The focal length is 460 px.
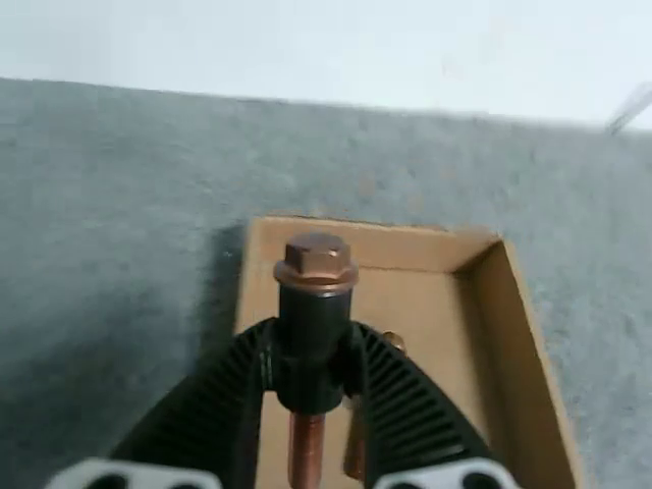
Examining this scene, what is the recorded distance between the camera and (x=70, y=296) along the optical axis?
259mm

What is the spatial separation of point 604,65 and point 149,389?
0.446m

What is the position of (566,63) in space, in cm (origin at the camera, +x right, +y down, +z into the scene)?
(20.2, -16.0, 40.7)

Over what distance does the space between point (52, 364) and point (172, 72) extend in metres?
0.236

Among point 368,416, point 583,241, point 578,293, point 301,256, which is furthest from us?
point 583,241

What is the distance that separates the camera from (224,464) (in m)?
0.078

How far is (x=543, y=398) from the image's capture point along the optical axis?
23.3cm

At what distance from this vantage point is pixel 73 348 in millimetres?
242

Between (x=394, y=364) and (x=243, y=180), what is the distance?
0.258 meters

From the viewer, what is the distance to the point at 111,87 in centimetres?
37.4

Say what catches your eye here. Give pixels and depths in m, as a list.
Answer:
- cardboard box [513, 306]: 0.269 m
- sleeved bolt [309, 321]: 0.113 m

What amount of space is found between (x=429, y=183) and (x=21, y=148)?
30.1 centimetres

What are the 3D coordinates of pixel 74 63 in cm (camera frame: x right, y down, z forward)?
(-19.9, -13.7, 34.8)

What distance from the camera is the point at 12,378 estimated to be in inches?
8.96

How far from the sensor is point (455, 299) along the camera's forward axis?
306 millimetres

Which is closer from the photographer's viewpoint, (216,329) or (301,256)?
(301,256)

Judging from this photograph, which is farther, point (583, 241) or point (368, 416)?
point (583, 241)

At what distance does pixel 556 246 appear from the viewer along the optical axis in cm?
35.9
